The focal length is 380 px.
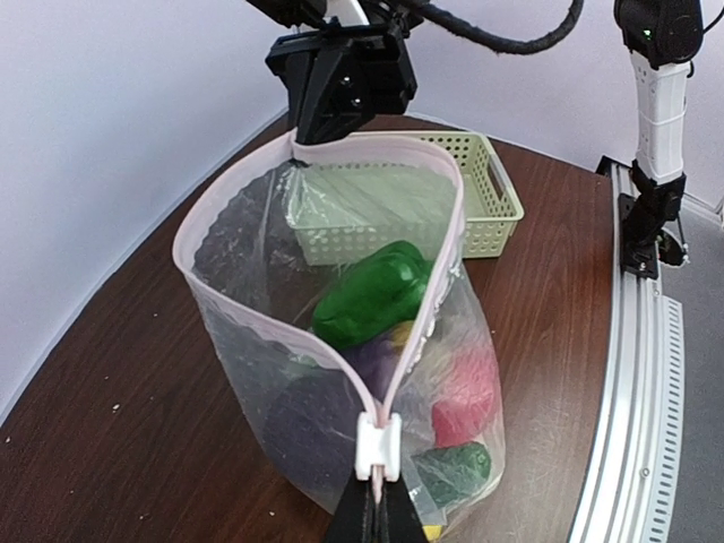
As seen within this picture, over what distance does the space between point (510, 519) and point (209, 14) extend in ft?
2.78

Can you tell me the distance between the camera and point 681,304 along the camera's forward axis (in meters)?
0.45

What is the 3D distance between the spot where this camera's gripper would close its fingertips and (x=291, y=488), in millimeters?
300

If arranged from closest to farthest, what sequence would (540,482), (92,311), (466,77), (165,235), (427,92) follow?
1. (540,482)
2. (92,311)
3. (165,235)
4. (466,77)
5. (427,92)

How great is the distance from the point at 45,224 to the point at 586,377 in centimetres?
74.4

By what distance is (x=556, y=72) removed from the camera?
23.47 inches

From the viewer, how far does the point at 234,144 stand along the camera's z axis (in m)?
0.71

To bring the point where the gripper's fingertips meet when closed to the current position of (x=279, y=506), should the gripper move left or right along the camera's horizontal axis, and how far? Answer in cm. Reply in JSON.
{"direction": "left", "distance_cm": 9.2}

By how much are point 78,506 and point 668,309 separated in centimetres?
82.9

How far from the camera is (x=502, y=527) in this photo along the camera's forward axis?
0.31 meters

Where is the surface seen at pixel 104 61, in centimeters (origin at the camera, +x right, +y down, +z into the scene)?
(-38.2, -31.7, 38.9)

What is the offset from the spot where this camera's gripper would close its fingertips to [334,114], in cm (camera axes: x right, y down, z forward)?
(-2.7, -17.0, 15.4)

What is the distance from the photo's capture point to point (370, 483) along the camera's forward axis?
79mm

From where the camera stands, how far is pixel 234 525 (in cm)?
31.1

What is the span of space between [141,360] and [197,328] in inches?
3.46

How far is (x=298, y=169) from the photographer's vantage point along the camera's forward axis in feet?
0.69

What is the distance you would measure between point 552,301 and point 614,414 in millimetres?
170

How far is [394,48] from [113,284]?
1.719 ft

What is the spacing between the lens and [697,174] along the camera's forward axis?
0.57 m

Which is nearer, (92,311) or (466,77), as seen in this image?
(92,311)

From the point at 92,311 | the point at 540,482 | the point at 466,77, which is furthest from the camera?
the point at 466,77

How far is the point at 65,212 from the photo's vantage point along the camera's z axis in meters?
0.42

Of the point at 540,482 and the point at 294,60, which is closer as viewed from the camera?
the point at 294,60

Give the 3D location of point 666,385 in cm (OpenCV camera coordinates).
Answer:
(38.4, 13.2, 38.1)

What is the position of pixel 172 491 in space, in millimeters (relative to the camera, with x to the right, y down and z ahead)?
(-213, 222, 328)

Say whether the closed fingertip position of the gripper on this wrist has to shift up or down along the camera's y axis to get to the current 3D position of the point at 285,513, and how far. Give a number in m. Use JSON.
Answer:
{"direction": "down", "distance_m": 0.173}

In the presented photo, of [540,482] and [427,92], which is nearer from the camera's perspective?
[540,482]
